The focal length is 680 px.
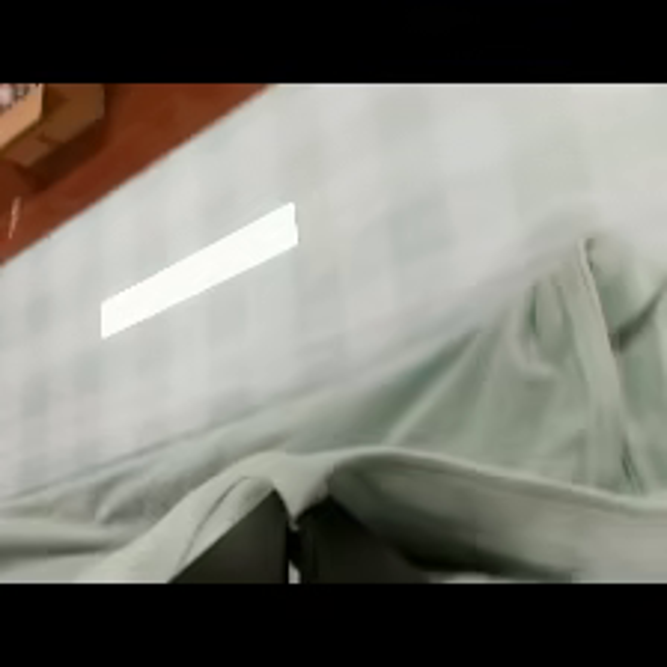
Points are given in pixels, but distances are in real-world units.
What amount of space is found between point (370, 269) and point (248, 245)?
11.1 cm

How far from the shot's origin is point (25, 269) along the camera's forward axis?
26.94 inches

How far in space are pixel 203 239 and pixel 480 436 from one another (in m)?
0.277

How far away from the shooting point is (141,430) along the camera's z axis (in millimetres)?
521

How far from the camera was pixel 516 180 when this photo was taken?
0.375m

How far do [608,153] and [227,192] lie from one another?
0.901 ft

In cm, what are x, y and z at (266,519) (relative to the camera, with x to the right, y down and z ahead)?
(-0.6, 3.6, 16.4)

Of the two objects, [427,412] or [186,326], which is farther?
[186,326]

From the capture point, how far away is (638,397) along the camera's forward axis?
31.6cm

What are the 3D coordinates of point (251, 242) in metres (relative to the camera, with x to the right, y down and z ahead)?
(-0.027, -0.093, 0.495)

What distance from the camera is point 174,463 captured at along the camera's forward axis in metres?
0.484

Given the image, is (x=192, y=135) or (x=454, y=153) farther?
(x=192, y=135)

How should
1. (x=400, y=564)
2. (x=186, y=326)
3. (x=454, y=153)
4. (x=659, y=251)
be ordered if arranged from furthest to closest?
1. (x=186, y=326)
2. (x=454, y=153)
3. (x=659, y=251)
4. (x=400, y=564)

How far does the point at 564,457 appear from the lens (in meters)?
0.324

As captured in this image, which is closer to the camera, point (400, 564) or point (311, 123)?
point (400, 564)

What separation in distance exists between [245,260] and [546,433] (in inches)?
9.87

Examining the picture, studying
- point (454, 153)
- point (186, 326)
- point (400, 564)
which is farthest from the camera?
point (186, 326)

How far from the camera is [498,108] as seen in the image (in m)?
0.390

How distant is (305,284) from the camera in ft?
1.490

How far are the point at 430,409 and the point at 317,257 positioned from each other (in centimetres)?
13.8

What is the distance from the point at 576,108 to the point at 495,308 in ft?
0.371

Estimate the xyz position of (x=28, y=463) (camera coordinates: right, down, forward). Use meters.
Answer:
(-0.231, 0.081, 0.604)

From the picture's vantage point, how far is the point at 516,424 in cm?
34.3
